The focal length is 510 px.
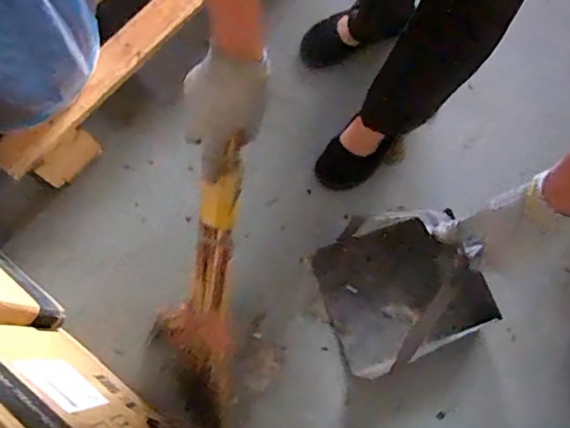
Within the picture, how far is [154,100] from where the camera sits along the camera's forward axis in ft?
3.471

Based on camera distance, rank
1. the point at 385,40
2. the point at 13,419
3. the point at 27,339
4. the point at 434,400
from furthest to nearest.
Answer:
1. the point at 385,40
2. the point at 434,400
3. the point at 27,339
4. the point at 13,419

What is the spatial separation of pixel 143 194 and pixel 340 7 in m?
0.567

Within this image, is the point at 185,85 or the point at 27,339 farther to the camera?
the point at 185,85

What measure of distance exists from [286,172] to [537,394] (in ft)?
2.092

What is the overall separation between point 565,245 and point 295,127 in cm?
56.2

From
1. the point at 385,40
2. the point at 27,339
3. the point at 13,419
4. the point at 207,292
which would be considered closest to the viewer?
the point at 13,419

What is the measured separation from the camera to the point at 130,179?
1043 millimetres

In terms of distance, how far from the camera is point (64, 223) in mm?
1008

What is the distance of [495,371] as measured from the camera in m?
0.917

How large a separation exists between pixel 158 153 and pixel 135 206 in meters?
0.119

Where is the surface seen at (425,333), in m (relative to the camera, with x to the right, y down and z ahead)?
(0.262, 0.222, 0.938)

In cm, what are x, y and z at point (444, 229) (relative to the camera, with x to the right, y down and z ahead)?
(16.9, 1.6, 53.4)

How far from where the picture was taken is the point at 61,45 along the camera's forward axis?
0.797m

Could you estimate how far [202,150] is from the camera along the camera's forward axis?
3.475 feet

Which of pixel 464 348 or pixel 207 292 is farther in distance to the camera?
pixel 464 348

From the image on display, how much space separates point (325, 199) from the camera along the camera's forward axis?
39.72 inches

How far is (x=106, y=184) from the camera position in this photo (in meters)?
1.034

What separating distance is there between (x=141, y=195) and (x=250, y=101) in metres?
0.301

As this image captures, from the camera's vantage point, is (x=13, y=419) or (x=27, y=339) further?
(x=27, y=339)

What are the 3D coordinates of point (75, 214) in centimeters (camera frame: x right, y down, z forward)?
(-41.9, 0.0, 101.7)

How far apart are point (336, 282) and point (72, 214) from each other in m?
0.542

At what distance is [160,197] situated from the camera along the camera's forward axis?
1044 millimetres
